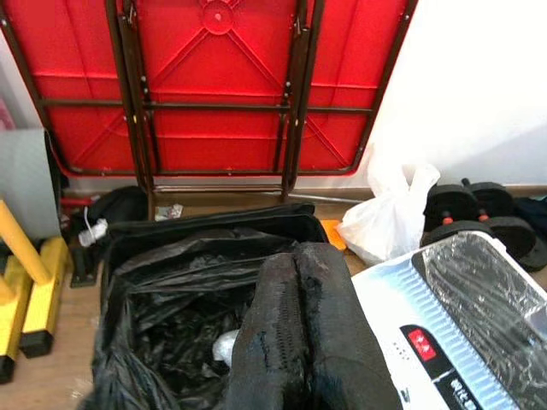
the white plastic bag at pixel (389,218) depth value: 1053 mm
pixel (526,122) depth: 1189 mm
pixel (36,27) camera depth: 720 mm
